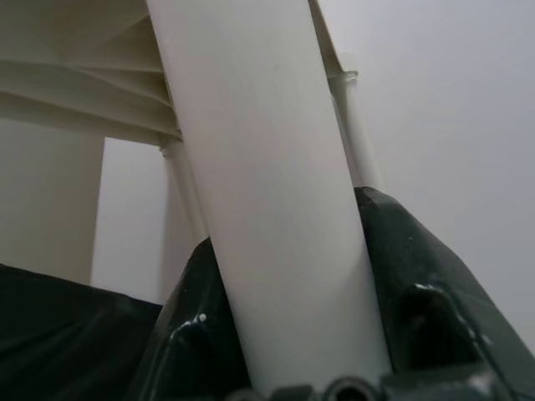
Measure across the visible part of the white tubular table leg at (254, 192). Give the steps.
Actual span: about 3.0 cm
Edges: (203, 205), (347, 170)
Span in pixels = sqrt((347 - 203)^2 + (205 - 170)^2) = 148 px
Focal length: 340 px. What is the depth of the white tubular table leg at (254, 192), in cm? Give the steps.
Depth = focal length * actual span / span in pixels = 340 * 3.0 / 148 = 6.9 cm
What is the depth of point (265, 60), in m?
0.06
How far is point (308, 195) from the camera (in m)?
0.06
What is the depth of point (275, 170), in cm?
6.2
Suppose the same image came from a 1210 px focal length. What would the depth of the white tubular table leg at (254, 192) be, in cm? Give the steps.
Depth = focal length * actual span / span in pixels = 1210 * 3.0 / 148 = 24.5 cm
